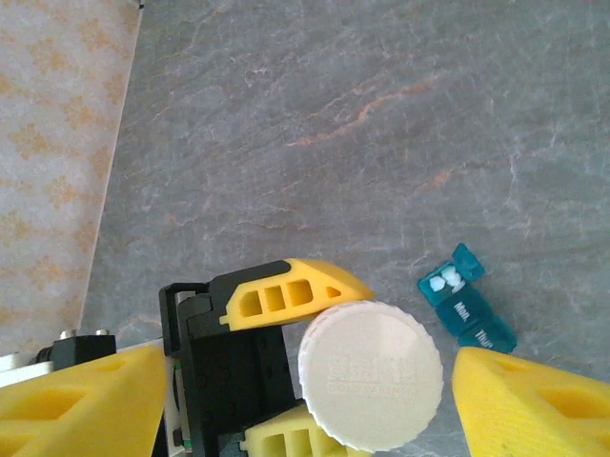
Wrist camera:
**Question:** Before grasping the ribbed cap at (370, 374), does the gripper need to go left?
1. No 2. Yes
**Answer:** 1. No

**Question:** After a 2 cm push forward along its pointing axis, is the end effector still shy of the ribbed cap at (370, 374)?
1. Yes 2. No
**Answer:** 2. No

